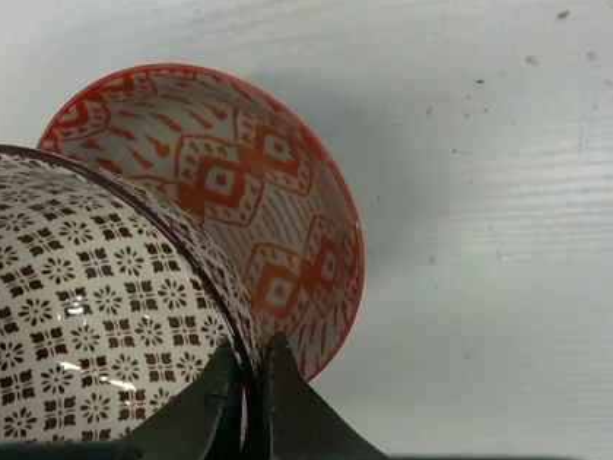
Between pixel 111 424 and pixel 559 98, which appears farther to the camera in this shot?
pixel 559 98

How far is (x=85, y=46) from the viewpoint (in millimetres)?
227

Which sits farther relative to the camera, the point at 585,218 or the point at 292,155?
the point at 585,218

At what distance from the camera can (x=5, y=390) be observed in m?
0.162

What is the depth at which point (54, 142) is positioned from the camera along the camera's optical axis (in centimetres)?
18.0

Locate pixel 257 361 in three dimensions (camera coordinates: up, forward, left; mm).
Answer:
(-29, 124, 11)

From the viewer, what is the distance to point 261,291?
0.180 m

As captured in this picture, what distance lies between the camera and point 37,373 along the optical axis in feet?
0.549

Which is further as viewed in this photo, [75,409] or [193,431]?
[75,409]

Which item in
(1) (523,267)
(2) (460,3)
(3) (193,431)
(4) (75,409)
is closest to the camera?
(3) (193,431)

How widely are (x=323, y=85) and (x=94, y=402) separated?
0.444 ft

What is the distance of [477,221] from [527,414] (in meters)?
0.086

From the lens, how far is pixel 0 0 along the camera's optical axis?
9.03 inches

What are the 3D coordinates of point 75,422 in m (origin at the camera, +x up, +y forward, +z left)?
(-0.060, 0.170, 0.072)

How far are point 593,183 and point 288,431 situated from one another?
0.165m

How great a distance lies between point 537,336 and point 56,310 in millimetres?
177

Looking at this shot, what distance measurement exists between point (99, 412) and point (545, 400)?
0.173 metres

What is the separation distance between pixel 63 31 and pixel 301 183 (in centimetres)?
12.2

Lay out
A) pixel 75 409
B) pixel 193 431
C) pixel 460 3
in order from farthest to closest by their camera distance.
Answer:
1. pixel 460 3
2. pixel 75 409
3. pixel 193 431

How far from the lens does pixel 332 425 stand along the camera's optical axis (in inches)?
3.38

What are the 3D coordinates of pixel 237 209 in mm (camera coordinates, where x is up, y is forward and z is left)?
(6, 186, 23)

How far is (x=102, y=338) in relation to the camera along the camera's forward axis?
176 millimetres

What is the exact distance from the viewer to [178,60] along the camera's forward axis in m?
0.222
